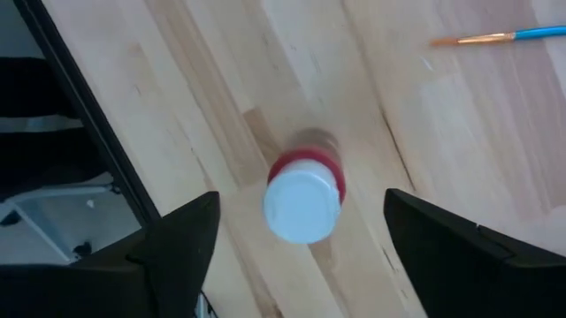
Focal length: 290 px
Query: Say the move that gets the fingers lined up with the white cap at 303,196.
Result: 0.3 cm to the left, 0.9 cm up
